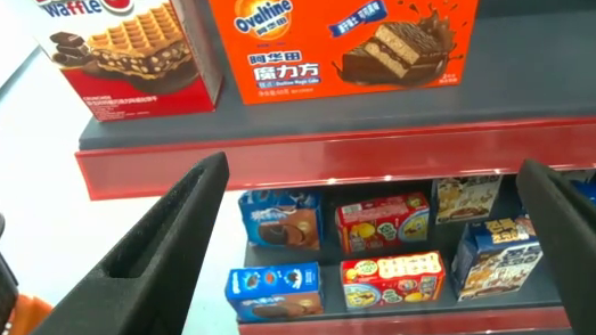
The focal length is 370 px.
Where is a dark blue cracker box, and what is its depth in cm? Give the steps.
Position in the image: (272, 293)
Edges: (227, 296), (320, 289)
Apparent size = √((320 − 227)² + (296 − 289)²) = 93 px
Actual size ≈ 12.8 cm
Depth = focal length × actual size ÷ apparent size = 370 × 12.8 ÷ 93 = 50.9 cm
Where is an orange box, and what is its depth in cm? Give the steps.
Position in the image: (332, 38)
Edges: (223, 42), (468, 42)
Apparent size = 468 − 223 = 245 px
Actual size ≈ 16.4 cm
Depth = focal length × actual size ÷ apparent size = 370 × 16.4 ÷ 245 = 24.8 cm
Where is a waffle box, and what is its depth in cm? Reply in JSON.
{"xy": [119, 27], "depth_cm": 22.5}
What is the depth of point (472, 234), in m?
0.476
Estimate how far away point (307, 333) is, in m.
0.567
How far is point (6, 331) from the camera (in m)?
0.314
